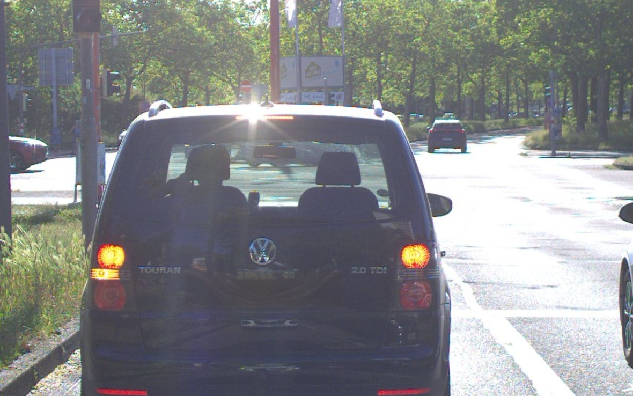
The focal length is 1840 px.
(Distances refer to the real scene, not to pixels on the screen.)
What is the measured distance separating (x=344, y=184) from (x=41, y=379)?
3152 millimetres

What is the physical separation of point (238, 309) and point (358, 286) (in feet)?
1.80

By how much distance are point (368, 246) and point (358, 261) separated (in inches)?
3.1

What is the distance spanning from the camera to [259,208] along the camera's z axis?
9840mm

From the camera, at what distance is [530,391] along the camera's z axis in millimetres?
10680

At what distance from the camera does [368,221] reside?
8.07 metres

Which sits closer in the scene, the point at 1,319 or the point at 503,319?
the point at 1,319

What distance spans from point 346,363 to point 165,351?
789 millimetres

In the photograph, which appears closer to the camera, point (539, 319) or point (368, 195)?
point (368, 195)

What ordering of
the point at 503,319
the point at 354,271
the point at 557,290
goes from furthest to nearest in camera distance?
the point at 557,290 > the point at 503,319 > the point at 354,271

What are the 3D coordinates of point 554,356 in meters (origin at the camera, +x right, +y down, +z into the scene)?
(1.59, 1.05, 12.36)

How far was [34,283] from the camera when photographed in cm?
1421

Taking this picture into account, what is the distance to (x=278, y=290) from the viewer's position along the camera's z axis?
8.10m

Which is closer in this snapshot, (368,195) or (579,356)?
(368,195)

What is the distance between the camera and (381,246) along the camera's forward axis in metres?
8.00

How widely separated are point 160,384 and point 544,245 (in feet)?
55.5

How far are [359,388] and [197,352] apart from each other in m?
0.71

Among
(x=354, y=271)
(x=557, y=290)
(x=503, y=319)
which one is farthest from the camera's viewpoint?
(x=557, y=290)

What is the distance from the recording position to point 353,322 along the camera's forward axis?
7.91 meters

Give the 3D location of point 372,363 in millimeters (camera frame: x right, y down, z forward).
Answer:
(239, 708, 7960)

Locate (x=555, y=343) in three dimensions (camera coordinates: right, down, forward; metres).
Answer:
(1.70, 1.03, 13.09)

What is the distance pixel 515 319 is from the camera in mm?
14680

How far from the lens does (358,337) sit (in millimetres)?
8017
